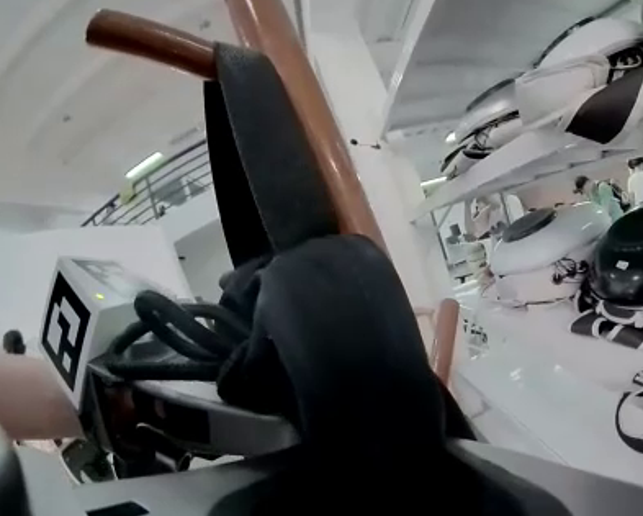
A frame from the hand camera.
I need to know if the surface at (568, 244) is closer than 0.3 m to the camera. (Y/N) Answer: N
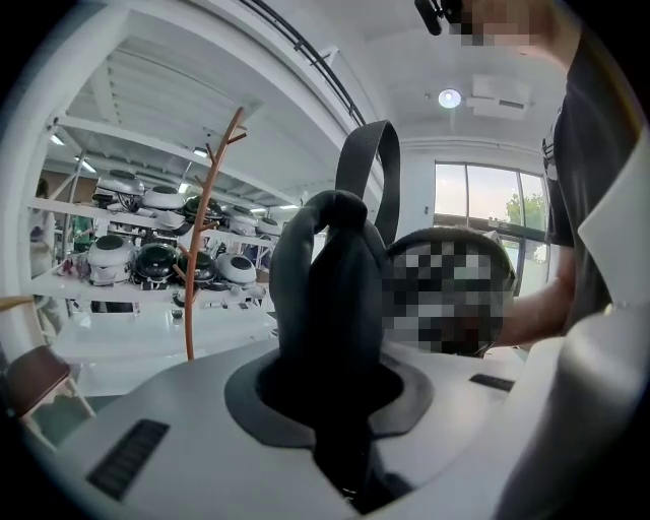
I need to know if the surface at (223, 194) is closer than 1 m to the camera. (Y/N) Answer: N
